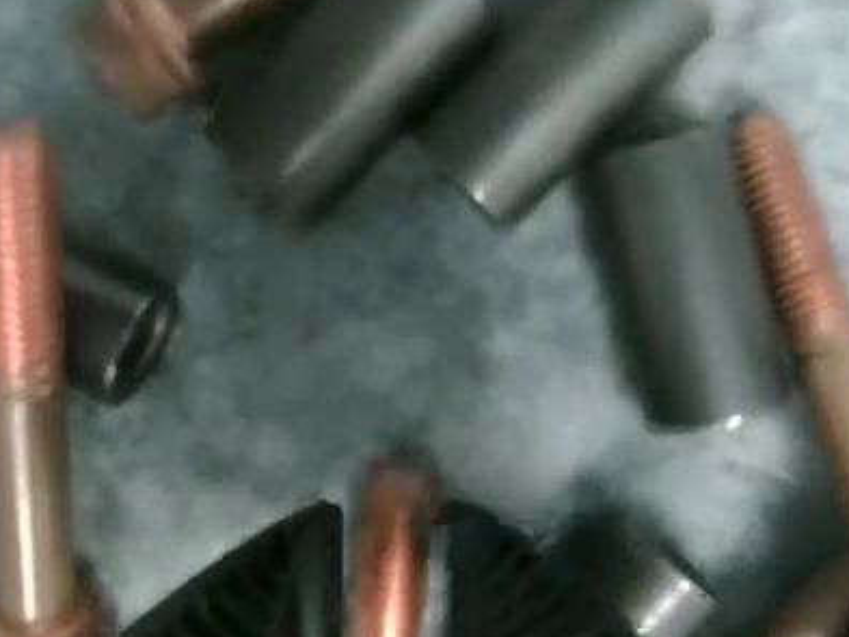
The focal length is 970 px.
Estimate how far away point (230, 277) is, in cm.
12.7
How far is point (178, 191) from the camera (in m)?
0.12
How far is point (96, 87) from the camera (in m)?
0.12
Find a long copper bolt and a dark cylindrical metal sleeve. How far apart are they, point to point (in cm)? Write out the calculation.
Long copper bolt: at (147, 29), depth ~ 11.2 cm
Dark cylindrical metal sleeve: at (623, 18), depth ~ 10.7 cm
Gap across the image ~ 5.4 cm
Depth gap = 11.2 - 10.7 = 0.5 cm
Distance = sqrt(gap across the image**2 + depth gap**2) = sqrt(5.4**2 + 0.5**2) = 5.4 cm
